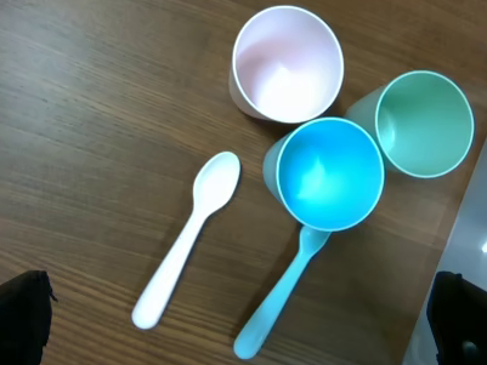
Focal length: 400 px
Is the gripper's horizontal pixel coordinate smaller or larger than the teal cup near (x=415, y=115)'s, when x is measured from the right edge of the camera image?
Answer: larger
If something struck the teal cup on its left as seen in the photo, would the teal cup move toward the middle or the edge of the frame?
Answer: the edge
